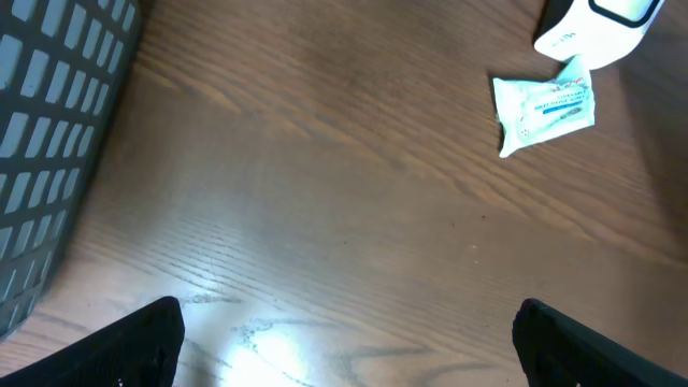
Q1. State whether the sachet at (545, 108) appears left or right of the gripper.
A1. Right, that's it.

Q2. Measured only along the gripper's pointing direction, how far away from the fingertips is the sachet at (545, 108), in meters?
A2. About 0.328 m along the axis.

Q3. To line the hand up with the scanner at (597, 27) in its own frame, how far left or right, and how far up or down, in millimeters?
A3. The gripper should go 253 mm to the right and 70 mm up.

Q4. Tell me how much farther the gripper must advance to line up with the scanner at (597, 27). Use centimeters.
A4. 31.6 cm forward.

